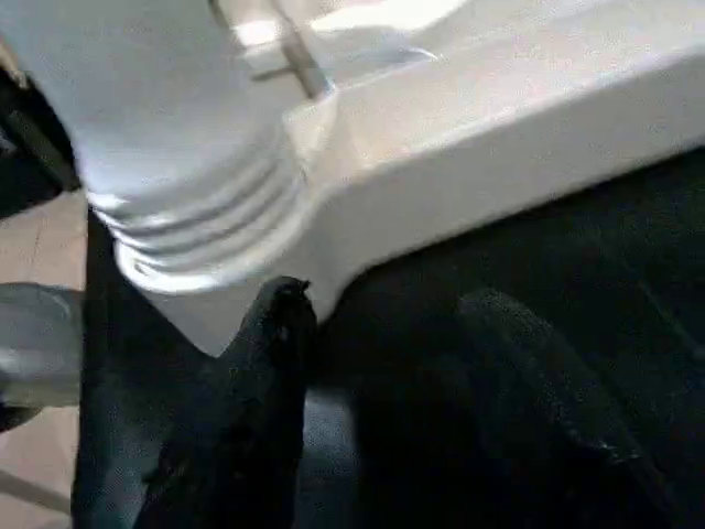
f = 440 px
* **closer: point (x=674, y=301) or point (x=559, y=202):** point (x=674, y=301)
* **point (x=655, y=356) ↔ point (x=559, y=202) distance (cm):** 7.3
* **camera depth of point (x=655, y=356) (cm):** 12.7
